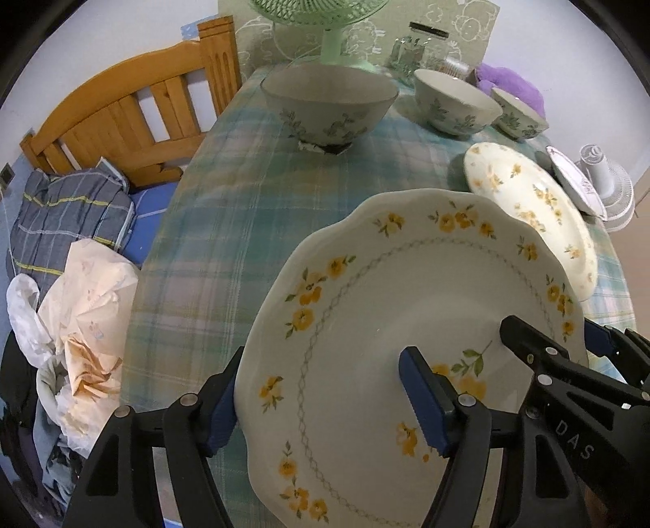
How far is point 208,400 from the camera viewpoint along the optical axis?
0.239ft

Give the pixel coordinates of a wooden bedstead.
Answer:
(122, 122)

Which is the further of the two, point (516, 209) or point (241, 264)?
point (516, 209)

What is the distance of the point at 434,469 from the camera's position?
10.2cm

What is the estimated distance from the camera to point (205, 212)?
0.606 feet

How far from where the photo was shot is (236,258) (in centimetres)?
16.9

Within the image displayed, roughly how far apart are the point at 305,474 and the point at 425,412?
63mm

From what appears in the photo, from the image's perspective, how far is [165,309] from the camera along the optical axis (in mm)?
148

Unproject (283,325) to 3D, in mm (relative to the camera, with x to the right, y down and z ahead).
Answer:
(-18, 18, 101)

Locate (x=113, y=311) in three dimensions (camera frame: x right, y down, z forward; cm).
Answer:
(-34.9, 4.7, 29.4)

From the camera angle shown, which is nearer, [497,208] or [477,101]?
[497,208]

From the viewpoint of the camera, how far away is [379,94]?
187mm

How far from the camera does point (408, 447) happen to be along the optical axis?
10.8 cm

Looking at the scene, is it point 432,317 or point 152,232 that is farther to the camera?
point 152,232

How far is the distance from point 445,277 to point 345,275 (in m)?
0.060

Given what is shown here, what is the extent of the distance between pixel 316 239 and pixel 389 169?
15.7cm

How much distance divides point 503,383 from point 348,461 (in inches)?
4.09

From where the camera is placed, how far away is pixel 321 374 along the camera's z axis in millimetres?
112
